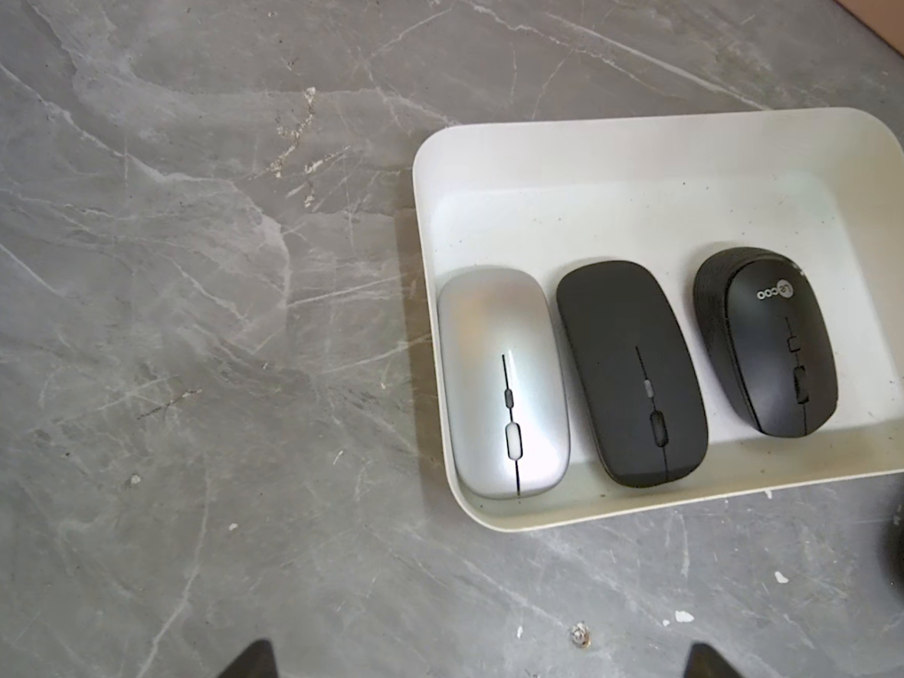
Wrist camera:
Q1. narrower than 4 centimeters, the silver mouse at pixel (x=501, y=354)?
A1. No

